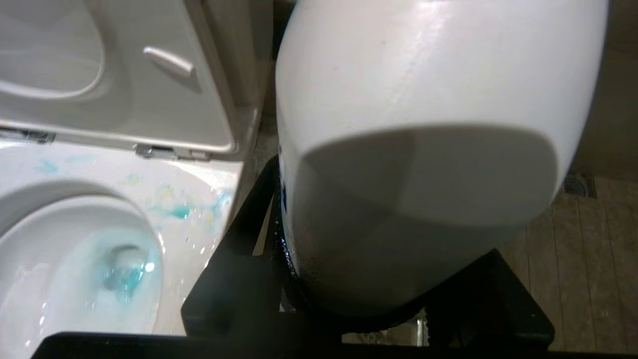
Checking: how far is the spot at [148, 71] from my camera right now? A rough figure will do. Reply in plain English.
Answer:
Measured from the camera, the spot at [148, 71] is 29 centimeters away.
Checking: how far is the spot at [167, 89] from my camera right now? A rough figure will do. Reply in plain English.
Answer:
Measured from the camera, the spot at [167, 89] is 31 centimeters away.
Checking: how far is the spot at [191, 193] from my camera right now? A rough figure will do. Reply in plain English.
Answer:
Measured from the camera, the spot at [191, 193] is 44 centimeters away.
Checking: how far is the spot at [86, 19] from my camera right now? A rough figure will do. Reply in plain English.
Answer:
Measured from the camera, the spot at [86, 19] is 27 centimeters away.
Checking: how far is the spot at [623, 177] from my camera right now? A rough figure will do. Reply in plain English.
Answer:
Measured from the camera, the spot at [623, 177] is 94 centimeters away.
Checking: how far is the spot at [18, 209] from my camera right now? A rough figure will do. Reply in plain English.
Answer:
Measured from the camera, the spot at [18, 209] is 44 centimeters away.
